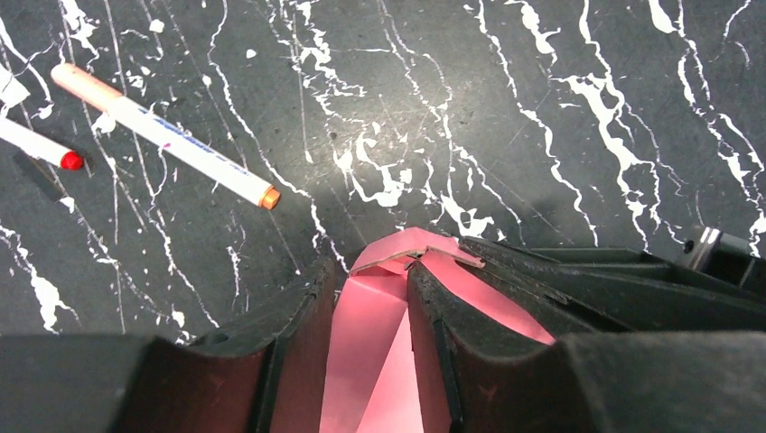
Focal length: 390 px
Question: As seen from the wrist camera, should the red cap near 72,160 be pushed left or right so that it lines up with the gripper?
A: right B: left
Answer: A

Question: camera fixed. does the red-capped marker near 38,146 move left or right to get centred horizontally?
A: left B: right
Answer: B

